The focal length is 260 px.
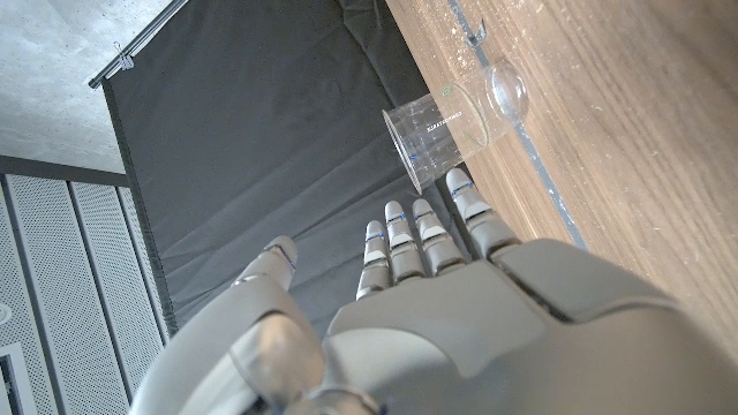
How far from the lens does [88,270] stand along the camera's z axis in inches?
46.40

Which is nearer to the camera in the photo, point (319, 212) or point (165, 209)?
point (319, 212)

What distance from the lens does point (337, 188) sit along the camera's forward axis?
60.3 cm

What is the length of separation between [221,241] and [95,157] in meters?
1.224

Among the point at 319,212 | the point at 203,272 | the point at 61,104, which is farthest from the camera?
the point at 61,104

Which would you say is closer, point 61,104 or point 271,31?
point 271,31

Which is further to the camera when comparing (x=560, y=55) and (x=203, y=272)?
(x=203, y=272)

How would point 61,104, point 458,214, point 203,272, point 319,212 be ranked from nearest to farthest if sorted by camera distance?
point 458,214 → point 319,212 → point 203,272 → point 61,104

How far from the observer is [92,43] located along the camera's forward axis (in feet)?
2.836

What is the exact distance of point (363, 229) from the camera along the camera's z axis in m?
0.580

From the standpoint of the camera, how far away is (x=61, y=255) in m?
1.121

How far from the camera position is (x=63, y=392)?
3.150ft

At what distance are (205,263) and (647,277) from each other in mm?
806

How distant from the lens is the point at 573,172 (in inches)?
8.72

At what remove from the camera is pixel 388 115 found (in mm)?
257

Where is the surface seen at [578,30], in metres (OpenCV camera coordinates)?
(0.134, -0.105, 0.160)

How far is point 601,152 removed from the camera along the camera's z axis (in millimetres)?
183

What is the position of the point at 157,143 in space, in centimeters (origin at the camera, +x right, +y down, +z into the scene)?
(-61.9, -19.5, 77.1)

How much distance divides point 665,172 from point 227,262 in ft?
2.466

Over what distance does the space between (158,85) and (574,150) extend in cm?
104.1

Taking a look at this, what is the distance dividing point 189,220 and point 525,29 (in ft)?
2.649

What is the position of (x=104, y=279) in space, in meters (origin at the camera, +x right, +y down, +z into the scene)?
(-1.228, 0.286, 1.217)

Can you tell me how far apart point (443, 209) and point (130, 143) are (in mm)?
953
